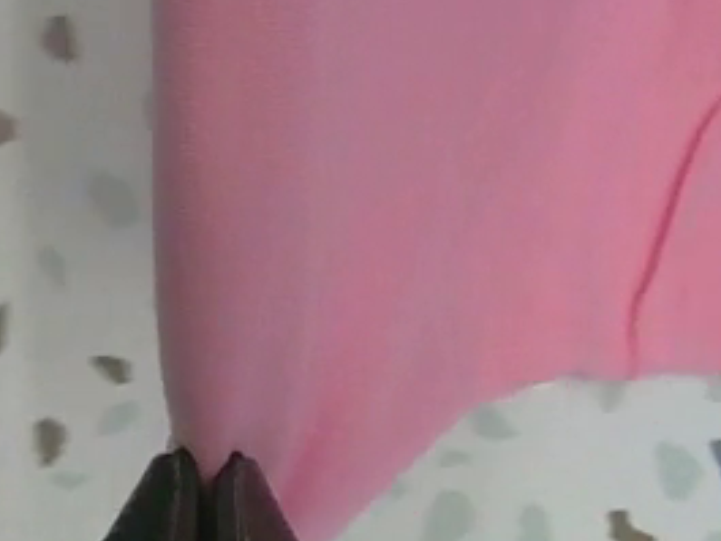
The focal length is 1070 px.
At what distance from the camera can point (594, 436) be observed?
297 millimetres

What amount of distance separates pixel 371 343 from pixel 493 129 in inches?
2.25

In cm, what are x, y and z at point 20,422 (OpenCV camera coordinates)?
(-8.4, 3.7, 25.4)

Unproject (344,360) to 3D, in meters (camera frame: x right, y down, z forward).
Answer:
(-0.004, 0.022, 0.258)

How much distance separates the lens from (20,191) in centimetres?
23.7

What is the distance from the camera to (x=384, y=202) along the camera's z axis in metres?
0.250

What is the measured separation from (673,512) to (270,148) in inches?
6.37

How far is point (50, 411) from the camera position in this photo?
0.255m

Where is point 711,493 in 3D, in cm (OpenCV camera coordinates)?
(9.8, 6.3, 31.3)

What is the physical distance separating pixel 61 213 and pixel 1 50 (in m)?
0.038

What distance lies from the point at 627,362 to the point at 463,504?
0.187 ft

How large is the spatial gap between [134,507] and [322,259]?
135mm

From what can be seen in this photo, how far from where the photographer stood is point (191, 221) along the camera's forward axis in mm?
242

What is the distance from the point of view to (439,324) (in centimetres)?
26.5

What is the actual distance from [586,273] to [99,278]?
11.9 cm

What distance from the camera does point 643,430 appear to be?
11.81 inches

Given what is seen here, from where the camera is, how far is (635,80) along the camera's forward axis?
25.9cm

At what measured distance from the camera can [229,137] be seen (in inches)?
9.31
